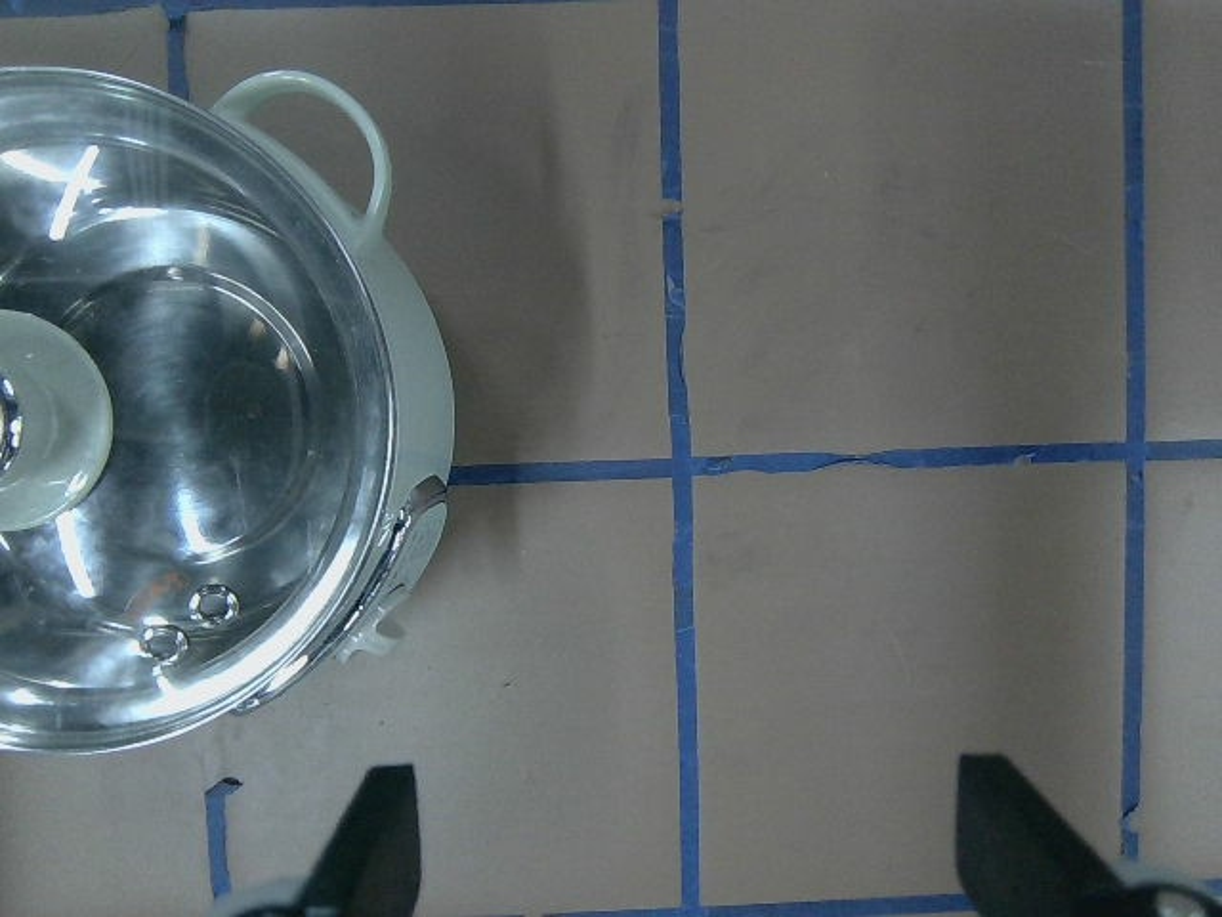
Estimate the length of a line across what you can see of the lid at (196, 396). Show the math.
Physical span ≈ 21.8 cm
Endpoints: (196, 109), (196, 723)
Span in pixels = 723 − 109 = 614 px
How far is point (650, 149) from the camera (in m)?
0.444
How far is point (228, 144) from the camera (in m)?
0.312
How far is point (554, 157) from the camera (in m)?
0.443
